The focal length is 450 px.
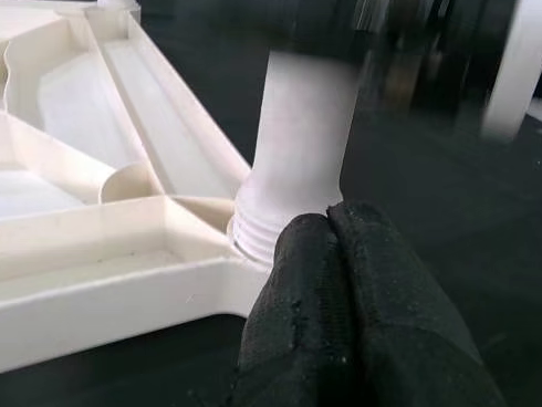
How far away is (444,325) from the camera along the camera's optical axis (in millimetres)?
60

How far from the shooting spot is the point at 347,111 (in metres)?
0.158

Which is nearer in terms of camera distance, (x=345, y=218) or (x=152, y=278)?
(x=345, y=218)

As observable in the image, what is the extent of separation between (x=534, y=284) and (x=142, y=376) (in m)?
0.230

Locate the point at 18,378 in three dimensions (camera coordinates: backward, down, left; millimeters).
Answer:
(-185, 67, 97)

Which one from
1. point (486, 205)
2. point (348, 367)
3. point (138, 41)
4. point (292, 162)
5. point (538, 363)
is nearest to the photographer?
point (348, 367)

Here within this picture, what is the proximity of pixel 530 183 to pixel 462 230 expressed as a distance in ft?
0.436

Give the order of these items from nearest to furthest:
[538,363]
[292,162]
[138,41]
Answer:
[292,162], [538,363], [138,41]

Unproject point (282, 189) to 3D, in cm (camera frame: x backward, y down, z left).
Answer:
(-17.7, -0.6, -0.4)

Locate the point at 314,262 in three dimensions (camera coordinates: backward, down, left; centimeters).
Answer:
(-7.1, 0.9, -0.7)

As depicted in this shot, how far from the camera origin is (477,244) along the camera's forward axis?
30.3 cm

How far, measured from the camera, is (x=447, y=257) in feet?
0.943

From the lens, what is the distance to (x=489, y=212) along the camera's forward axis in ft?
1.122

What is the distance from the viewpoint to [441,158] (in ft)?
1.368

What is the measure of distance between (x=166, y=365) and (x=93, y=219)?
0.244ft

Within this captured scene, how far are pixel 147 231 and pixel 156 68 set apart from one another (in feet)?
0.831

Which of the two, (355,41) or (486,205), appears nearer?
(355,41)

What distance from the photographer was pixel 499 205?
35.4 cm

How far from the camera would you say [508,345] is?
228 millimetres

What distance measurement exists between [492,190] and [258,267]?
26.8 centimetres

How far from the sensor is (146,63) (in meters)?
0.463

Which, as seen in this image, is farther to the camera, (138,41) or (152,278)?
(138,41)

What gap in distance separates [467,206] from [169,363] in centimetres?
25.6
